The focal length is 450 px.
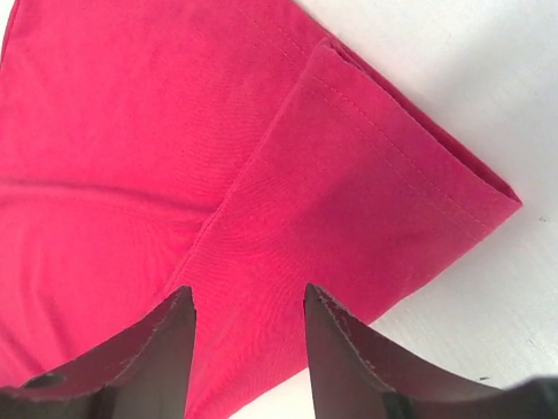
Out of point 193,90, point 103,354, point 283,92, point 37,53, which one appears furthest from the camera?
point 37,53

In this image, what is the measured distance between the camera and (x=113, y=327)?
1.092 ft

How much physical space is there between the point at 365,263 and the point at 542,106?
93mm

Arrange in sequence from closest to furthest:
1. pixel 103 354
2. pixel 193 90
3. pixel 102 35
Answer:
pixel 103 354 → pixel 193 90 → pixel 102 35

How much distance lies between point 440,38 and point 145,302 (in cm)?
23.8

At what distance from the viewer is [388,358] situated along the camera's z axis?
0.085m

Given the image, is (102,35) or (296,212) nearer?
(296,212)

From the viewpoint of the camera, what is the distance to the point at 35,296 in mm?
388

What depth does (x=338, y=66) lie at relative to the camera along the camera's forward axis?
0.191m

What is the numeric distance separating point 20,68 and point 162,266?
0.192 metres

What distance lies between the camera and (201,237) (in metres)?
0.260

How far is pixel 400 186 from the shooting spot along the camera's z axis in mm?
197

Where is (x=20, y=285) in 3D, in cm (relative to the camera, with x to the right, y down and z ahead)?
(-24.3, 7.1, 40.1)

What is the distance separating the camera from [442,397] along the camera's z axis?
6.0 cm

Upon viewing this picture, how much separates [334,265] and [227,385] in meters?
0.112

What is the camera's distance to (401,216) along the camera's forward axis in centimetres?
19.8

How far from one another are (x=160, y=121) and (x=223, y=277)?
9.9 centimetres

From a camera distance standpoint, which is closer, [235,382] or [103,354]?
[103,354]

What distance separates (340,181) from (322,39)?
63 millimetres

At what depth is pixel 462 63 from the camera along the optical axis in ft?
0.586

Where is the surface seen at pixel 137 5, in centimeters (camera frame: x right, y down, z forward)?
(-8.1, -11.6, 25.7)

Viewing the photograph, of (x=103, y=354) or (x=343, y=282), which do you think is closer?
(x=103, y=354)

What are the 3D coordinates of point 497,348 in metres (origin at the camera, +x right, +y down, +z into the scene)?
(0.093, 0.059, 0.191)
